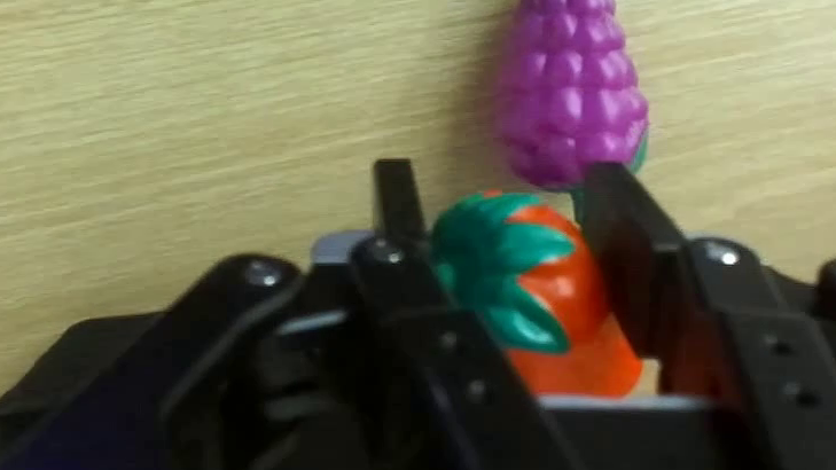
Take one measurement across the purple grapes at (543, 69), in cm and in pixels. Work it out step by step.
True size ≈ 3.9 cm
Edges: (497, 85), (625, 43)
Size in the image = √((625 - 497)² + (85 - 43)²) = 135 px
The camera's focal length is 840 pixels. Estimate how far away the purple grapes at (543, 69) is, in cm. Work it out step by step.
Distance = focal length · true size / size in the image = 840 · 3.9 / 135 = 24.3 cm
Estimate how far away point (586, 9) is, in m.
0.25
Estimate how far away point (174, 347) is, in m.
0.10
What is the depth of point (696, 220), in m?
0.29
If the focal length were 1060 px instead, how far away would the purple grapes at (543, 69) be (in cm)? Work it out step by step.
Distance = focal length · true size / size in the image = 1060 · 3.9 / 135 = 30.6 cm
